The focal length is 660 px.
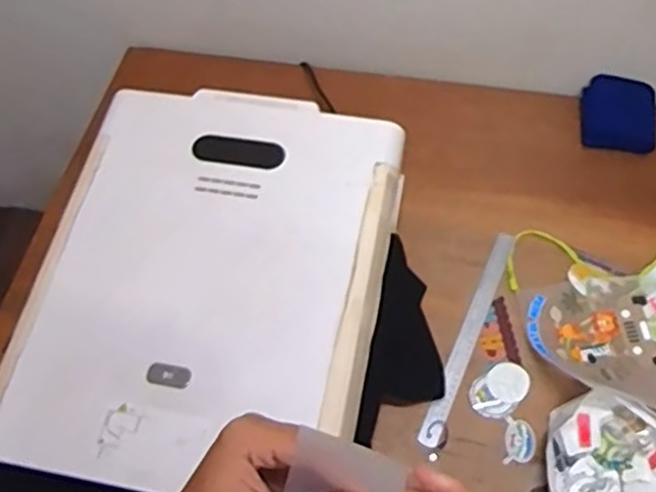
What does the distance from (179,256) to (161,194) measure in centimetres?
9.3

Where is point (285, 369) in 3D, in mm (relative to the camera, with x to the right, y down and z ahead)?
(-46, 133, 711)

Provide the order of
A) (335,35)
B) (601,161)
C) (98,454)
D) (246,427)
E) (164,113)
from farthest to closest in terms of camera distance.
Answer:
(335,35) → (601,161) → (164,113) → (98,454) → (246,427)

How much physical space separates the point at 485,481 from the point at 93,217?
584 mm

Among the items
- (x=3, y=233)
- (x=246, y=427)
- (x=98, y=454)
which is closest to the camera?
(x=246, y=427)

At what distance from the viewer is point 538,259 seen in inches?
37.63

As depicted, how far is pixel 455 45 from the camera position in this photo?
3.658 ft

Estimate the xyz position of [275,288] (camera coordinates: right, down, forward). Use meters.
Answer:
(-0.060, 0.049, 0.756)

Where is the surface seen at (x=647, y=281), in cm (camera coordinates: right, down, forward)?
(45.0, 5.0, 93.2)

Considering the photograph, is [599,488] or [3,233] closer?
[599,488]

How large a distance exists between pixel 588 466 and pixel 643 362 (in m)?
0.169

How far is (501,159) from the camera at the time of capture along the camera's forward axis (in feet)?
3.429

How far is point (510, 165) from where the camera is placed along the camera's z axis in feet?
3.408

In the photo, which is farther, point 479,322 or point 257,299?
point 479,322

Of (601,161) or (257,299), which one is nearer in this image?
(257,299)

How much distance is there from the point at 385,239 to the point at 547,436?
1.044 feet

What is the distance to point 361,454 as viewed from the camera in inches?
13.20

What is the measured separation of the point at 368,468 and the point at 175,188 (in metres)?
0.567

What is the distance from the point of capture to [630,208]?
995 mm

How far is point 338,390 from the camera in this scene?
708 mm

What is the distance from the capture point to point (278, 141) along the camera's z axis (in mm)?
858

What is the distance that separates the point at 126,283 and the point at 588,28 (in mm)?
793

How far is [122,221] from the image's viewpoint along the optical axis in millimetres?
805
